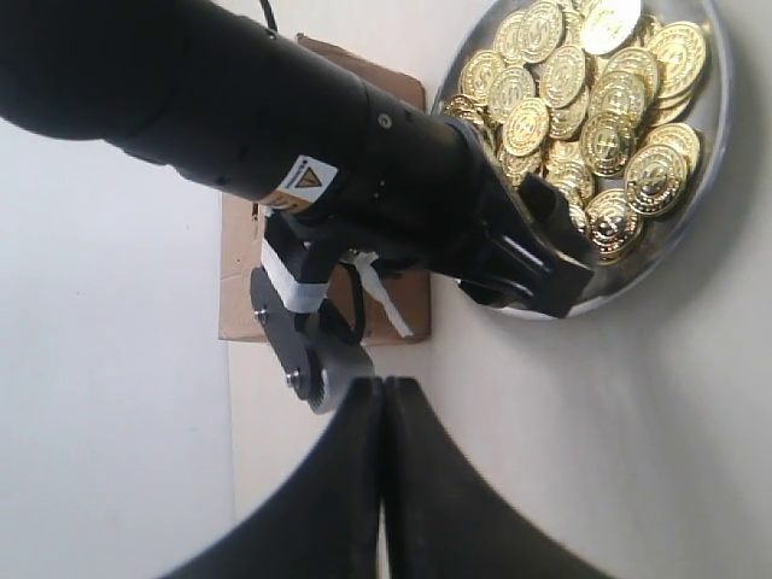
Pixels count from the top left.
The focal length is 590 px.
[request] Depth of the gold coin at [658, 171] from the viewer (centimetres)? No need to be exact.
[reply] Roughly 28 centimetres
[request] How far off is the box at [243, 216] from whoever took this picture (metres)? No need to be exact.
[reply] Roughly 0.44 metres
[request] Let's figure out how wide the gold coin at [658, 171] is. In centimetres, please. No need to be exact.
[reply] Roughly 3 centimetres
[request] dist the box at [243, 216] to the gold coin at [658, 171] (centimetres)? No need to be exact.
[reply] Roughly 28 centimetres
